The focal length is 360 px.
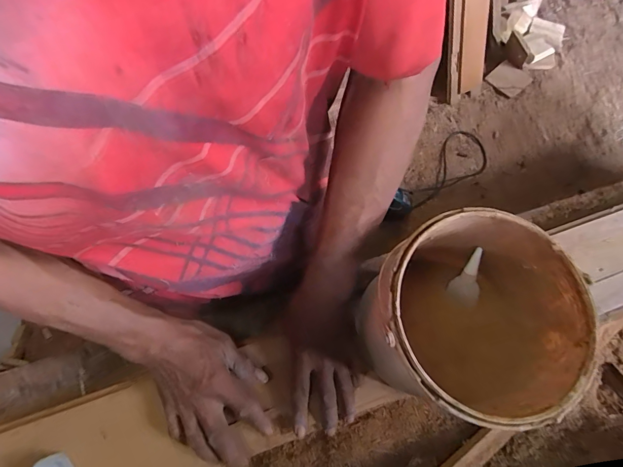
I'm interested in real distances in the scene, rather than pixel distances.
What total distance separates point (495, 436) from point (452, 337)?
1.627 feet

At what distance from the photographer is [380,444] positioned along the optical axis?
824mm

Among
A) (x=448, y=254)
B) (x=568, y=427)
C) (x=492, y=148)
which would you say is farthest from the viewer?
(x=492, y=148)

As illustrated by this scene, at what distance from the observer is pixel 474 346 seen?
17.93 inches

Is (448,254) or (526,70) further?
(526,70)

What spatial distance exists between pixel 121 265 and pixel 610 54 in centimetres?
230.6

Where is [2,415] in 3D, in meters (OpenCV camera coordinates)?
(-0.416, 0.245, 0.482)

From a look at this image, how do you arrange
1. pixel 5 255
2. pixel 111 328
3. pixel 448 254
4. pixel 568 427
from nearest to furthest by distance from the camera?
pixel 5 255, pixel 111 328, pixel 448 254, pixel 568 427

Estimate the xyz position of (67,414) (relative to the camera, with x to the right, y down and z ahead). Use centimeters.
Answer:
(-29.9, 22.2, 43.8)

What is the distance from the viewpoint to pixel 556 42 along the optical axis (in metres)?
1.673

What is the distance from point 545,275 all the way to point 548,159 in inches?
53.81

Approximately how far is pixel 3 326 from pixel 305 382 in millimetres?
1275

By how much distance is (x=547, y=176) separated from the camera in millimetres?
1431

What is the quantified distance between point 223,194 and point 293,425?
0.935 feet

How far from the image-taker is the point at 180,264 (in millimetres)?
358

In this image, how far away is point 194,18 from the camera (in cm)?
15.7

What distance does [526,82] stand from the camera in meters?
1.547

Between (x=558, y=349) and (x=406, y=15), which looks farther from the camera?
(x=558, y=349)

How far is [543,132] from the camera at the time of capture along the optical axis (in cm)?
154.1

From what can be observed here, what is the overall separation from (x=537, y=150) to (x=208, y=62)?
1.690 m

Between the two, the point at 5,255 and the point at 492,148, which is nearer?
the point at 5,255

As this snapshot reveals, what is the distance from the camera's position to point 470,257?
422 millimetres

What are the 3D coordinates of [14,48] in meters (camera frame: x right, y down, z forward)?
(-0.110, -0.069, 0.133)
